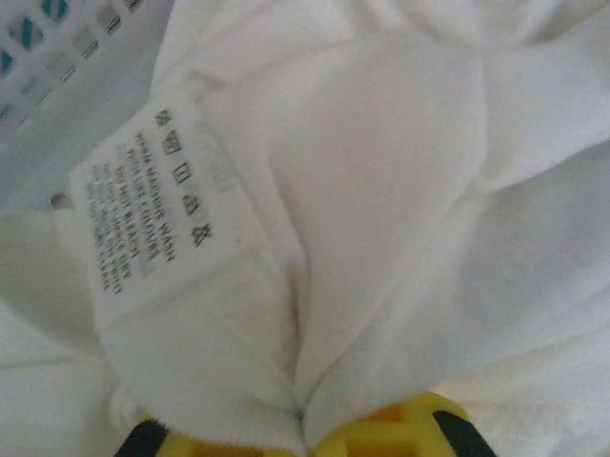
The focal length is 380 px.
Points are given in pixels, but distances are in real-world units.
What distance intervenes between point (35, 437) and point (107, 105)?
0.110 metres

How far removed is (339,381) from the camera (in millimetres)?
74

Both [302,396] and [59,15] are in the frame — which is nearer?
[302,396]

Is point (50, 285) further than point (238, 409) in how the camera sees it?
Yes

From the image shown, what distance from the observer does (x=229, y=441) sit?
0.059 meters

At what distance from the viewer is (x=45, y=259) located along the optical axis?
4.72 inches

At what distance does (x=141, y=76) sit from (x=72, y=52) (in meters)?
0.021

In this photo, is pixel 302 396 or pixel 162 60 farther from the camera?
pixel 162 60

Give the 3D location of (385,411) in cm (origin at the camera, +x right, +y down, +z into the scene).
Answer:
(1.6, 3.4, 7.0)

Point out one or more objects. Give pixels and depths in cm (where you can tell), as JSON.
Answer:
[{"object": "inside-out t-shirt", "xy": [381, 190]}, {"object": "basket", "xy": [67, 57], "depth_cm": 11.5}]

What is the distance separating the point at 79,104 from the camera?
121 mm

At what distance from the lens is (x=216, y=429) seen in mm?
60

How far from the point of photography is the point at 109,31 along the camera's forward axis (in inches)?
4.67

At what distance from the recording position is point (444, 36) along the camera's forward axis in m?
0.125

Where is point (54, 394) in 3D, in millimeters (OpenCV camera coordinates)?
(-78, 53, 119)

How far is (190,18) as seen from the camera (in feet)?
0.414
